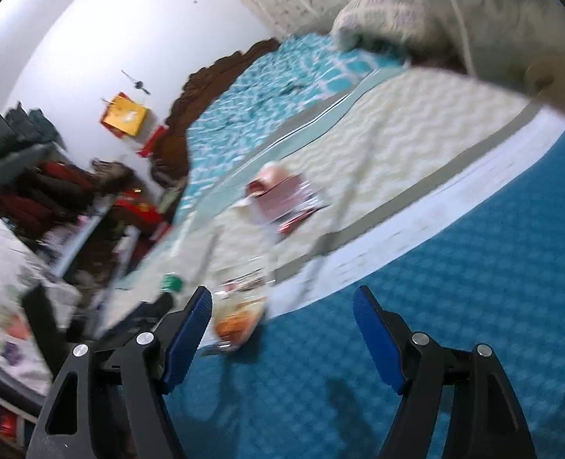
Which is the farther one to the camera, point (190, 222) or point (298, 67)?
point (298, 67)

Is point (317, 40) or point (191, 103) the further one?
point (191, 103)

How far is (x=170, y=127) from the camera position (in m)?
1.93

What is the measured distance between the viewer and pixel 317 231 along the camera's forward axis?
0.828 feet

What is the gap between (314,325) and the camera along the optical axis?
181 millimetres

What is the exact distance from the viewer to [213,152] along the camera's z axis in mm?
1105

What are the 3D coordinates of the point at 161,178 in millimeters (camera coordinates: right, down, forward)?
(-1165, -491, 2081)

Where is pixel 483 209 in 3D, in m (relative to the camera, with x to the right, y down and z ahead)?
(0.149, -0.015, 0.133)

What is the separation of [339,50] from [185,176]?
180.0 centimetres

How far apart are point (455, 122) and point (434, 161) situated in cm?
7.2

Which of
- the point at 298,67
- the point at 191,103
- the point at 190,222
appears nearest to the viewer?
the point at 190,222

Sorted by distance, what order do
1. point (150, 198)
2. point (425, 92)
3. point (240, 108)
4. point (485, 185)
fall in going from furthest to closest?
point (150, 198), point (240, 108), point (425, 92), point (485, 185)

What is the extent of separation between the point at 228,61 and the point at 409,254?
2.35 m

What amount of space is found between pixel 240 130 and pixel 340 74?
0.69 m

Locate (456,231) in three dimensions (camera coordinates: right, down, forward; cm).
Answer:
(12.7, 0.1, 14.3)

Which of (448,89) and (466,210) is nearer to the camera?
(466,210)

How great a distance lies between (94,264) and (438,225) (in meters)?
1.90

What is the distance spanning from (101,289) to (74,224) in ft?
1.84

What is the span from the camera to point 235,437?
0.482ft

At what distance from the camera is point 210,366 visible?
0.738 ft

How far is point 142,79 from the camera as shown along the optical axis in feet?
5.41

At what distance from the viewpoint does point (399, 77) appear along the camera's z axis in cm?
33.5

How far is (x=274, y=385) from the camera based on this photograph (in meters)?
0.16
